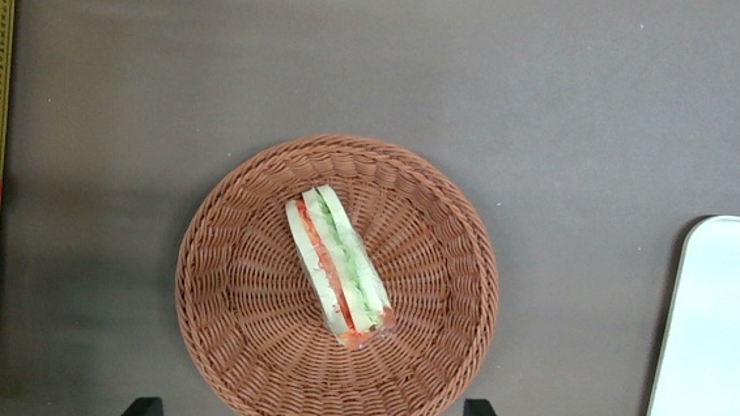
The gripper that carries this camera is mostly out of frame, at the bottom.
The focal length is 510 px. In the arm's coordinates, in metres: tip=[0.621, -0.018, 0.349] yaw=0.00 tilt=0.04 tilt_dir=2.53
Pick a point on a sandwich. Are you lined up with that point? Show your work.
Sandwich: at (335, 264)
Spot straight below the gripper: (348, 261)
Error right in the image: about -0.012 m
Error up in the image: about -0.003 m
Image right, in the arm's axes = (cos(yaw), sin(yaw)) = (cos(0.00), sin(0.00)) = (1.000, 0.000)
Image up, in the arm's axes = (-sin(yaw), cos(yaw)) = (0.000, 1.000)
Move = error right * image right + error up * image up = -0.012 * (1.000, 0.000) + (-0.003) * (0.000, 1.000) = (-0.012, -0.003) m
New position = tip + move = (0.621, -0.018) + (-0.012, -0.003) = (0.609, -0.021) m
Distance to move = sqrt((-0.012)^2 + (-0.003)^2) = 0.012 m
Lined up (within 0.02 m)? 0.012 < 0.02, so yes
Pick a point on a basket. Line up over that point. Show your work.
Basket: at (235, 314)
Spot straight below the gripper: (348, 261)
Error right in the image: about -0.117 m
Error up in the image: about -0.067 m
Image right, in the arm's axes = (cos(yaw), sin(yaw)) = (cos(0.00), sin(0.00)) = (1.000, 0.000)
Image up, in the arm's axes = (-sin(yaw), cos(yaw)) = (0.000, 1.000)
Move = error right * image right + error up * image up = -0.117 * (1.000, 0.000) + (-0.067) * (0.000, 1.000) = (-0.117, -0.067) m
New position = tip + move = (0.621, -0.018) + (-0.117, -0.067) = (0.504, -0.085) m
Distance to move = sqrt((-0.117)^2 + (-0.067)^2) = 0.135 m
Already lined up (within 0.02 m)? 0.135 >= 0.02, so no
